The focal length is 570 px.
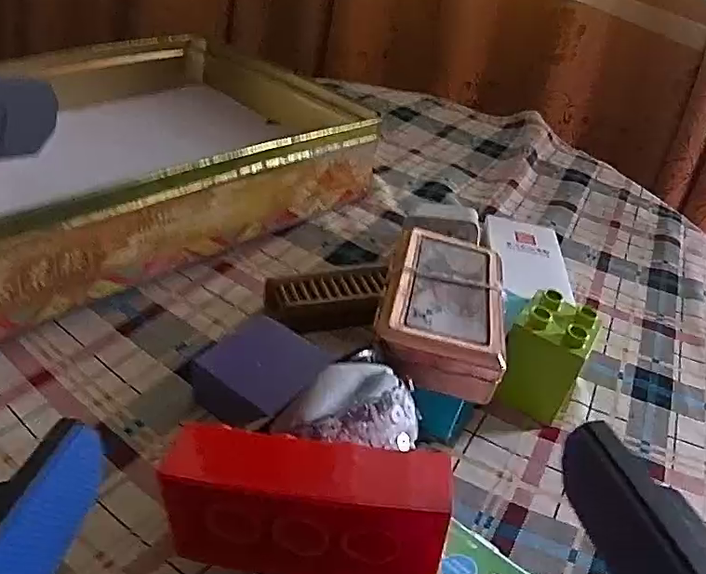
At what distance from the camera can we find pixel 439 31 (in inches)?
27.33

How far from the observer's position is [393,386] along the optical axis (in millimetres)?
155

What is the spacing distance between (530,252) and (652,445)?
0.364 feet

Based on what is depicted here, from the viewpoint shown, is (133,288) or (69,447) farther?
(133,288)

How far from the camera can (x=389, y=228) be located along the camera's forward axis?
320 mm

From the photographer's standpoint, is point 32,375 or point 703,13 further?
point 703,13

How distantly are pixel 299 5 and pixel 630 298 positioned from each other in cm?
64.8

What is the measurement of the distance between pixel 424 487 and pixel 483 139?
15.33 inches

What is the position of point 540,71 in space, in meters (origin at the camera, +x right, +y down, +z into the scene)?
(0.240, -0.270, 0.660)

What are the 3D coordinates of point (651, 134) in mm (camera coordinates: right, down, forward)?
(384, -190, 643)

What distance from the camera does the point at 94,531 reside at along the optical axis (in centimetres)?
14.4

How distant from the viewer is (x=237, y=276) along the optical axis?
0.262m

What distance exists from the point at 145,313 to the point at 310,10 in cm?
64.4

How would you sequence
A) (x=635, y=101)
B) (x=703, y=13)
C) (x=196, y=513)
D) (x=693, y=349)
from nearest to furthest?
(x=196, y=513)
(x=693, y=349)
(x=703, y=13)
(x=635, y=101)

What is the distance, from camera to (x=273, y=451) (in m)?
0.119

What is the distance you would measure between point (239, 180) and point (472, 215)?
11.8 cm

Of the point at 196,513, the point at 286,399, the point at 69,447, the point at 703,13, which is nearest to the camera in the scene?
the point at 69,447

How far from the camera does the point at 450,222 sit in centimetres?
26.6

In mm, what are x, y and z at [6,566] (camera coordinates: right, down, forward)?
(-50, 42, 65)

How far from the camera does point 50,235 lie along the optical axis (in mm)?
185

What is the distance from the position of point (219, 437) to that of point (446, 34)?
0.689 m

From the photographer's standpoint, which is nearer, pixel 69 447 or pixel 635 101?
pixel 69 447

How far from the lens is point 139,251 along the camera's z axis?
22.6 cm
